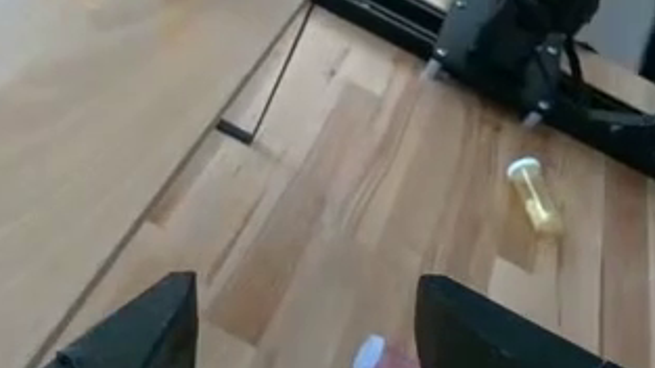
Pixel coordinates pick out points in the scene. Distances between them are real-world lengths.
Question: how far between the spot at pixel column 302, row 61 and the spot at pixel column 189, row 141
Roughly is fine.
Answer: 331mm

Question: how far between the spot at pixel column 65, row 176 and the spot at pixel column 86, row 149
Roughly is fine.
Answer: 17mm

Question: how far between the spot at pixel column 335, row 141 and the spot at pixel column 494, row 74
Roughly is fine.
Answer: 199mm

Question: How far is the spot at pixel column 335, row 141 from me, looking through this camera? Roughly is fine.
Answer: 550mm

Question: Where along the depth axis is the spot at pixel column 425, row 99, counting from the camera? Roughly is fine.
Answer: 631mm

Question: Depth ordering question: the spot at pixel column 86, row 149 in front of the spot at pixel column 494, row 74 relative to the camera?
Answer: yes

Question: From the camera, how far is the spot at pixel column 302, row 61? Roughly is fine.
Answer: 603mm

Question: Looking at this photo, what's the depth of the spot at pixel column 189, row 141? Roughly is fine.
Answer: 286mm

